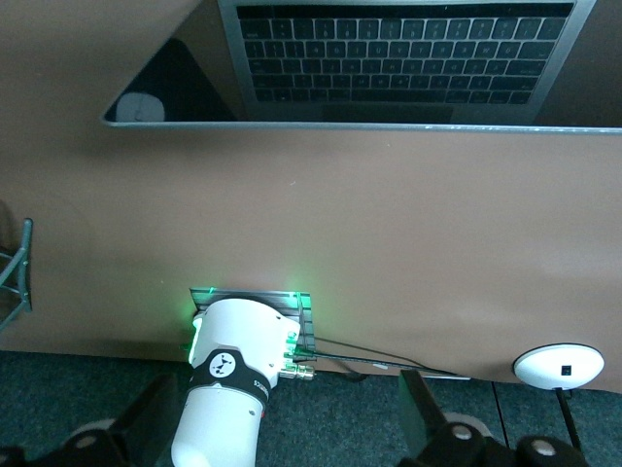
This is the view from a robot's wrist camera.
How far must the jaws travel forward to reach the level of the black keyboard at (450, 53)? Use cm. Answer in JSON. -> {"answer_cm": 18.3}
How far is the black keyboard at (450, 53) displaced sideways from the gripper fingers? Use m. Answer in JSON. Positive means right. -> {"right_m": 0.130}
